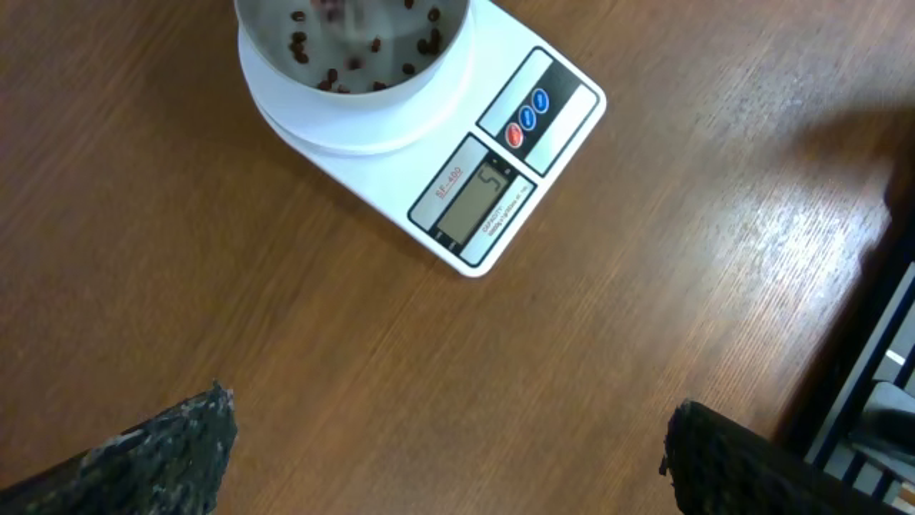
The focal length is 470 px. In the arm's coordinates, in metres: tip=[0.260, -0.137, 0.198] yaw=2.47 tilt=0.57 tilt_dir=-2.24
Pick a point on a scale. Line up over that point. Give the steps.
Scale: pixel (452, 158)
Where the gripper would land: (456, 345)
Offset right in the picture ≈ -0.004 m
Offset up in the picture ≈ 0.117 m
Picture right, in the arm's axes = (cos(yaw), sin(yaw)) = (cos(2.47), sin(2.47)) = (-0.783, 0.622)
Picture up, in the arm's axes = (-sin(yaw), cos(yaw)) = (-0.622, -0.783)
Move = offset right * picture right + offset up * picture up = -0.004 * (-0.783, 0.622) + 0.117 * (-0.622, -0.783) = (-0.070, -0.094) m
New position = tip + move = (0.260, -0.137) + (-0.070, -0.094) = (0.190, -0.231) m
Length of the move = sqrt((-0.070)^2 + (-0.094)^2) = 0.117 m
Lined up to begin with (within 0.02 m)? 0.117 >= 0.02, so no
